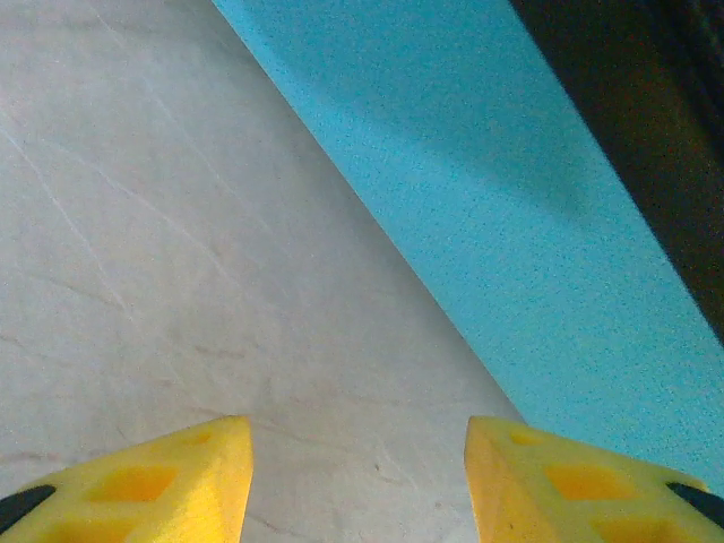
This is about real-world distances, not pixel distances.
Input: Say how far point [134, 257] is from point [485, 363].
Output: 10.9 cm
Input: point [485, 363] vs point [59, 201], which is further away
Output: point [485, 363]
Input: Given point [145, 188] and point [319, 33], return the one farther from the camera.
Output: point [145, 188]
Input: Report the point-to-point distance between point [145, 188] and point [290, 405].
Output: 7.3 cm
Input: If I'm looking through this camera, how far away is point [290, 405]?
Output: 12.7 cm
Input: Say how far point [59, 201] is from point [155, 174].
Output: 2.5 cm
